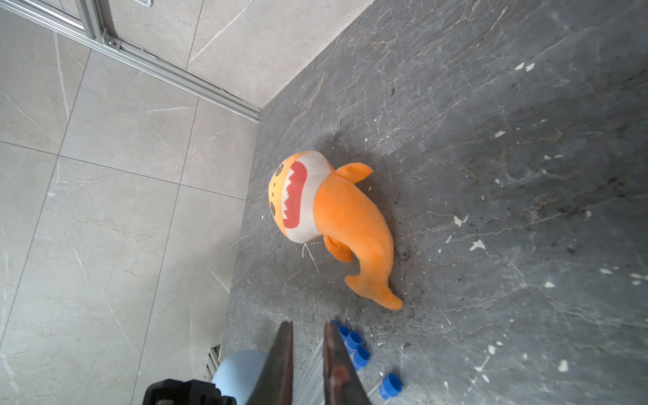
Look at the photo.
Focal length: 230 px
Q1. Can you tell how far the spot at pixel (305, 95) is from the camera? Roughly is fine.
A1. The depth is 0.50 metres.

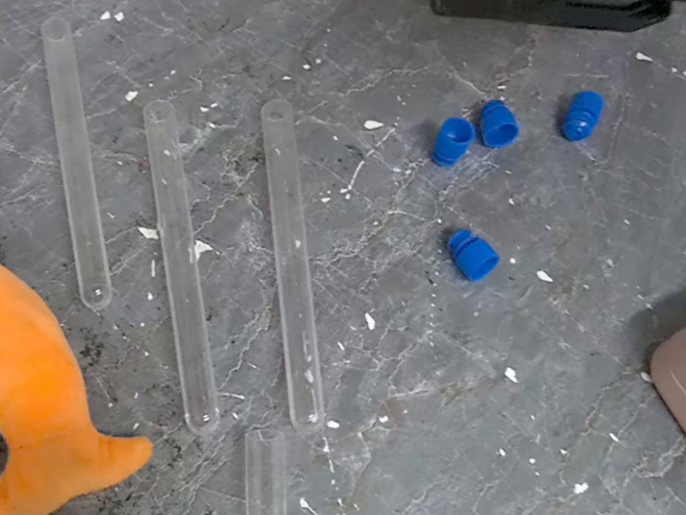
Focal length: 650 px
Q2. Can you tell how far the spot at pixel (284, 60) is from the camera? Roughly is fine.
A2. The depth is 0.35 metres.

